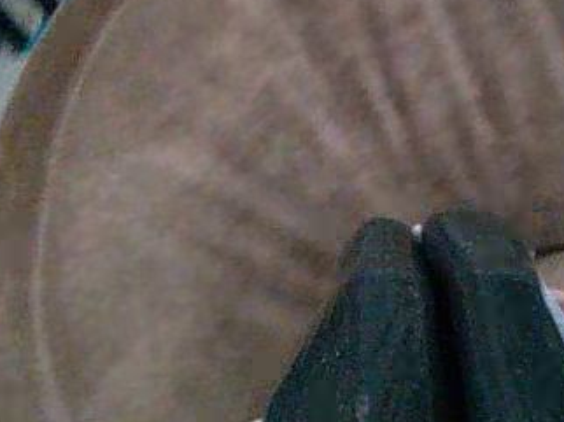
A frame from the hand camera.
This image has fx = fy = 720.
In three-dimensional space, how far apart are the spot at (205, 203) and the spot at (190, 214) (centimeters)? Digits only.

1.3

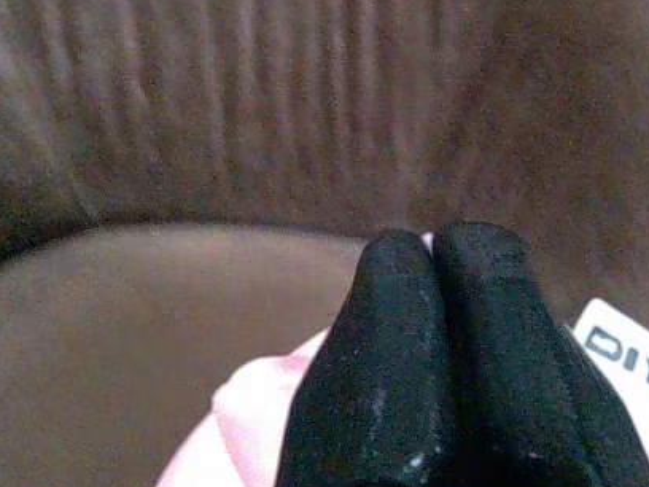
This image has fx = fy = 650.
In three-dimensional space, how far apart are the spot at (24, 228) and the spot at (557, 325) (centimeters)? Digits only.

63.0

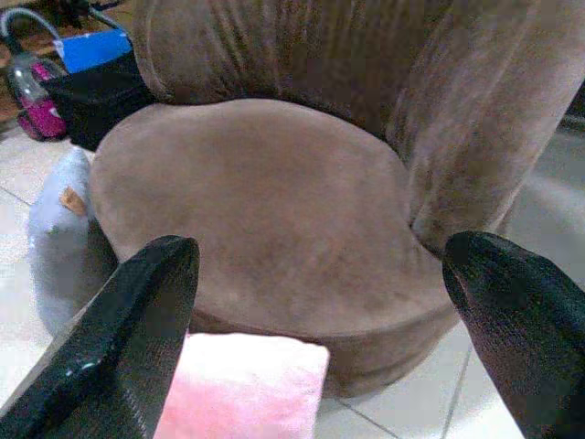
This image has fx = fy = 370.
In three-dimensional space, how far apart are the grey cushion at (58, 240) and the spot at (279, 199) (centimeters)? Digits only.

40.7

